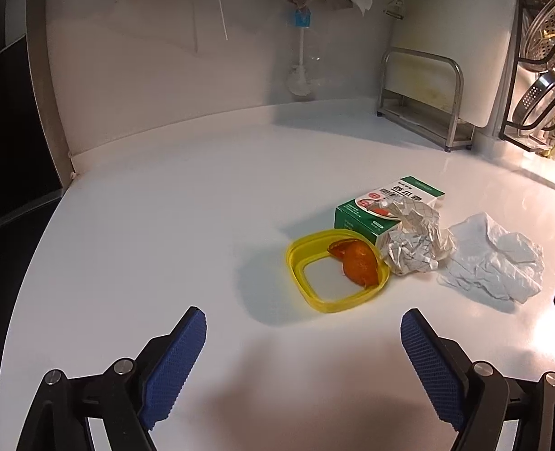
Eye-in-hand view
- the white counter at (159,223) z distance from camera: 288 millimetres
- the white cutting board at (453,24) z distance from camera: 315 millimetres
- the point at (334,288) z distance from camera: 204 millimetres
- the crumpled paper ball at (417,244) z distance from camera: 185 millimetres
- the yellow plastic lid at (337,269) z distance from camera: 219 millimetres
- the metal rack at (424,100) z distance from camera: 438 millimetres
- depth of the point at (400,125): 521 millimetres
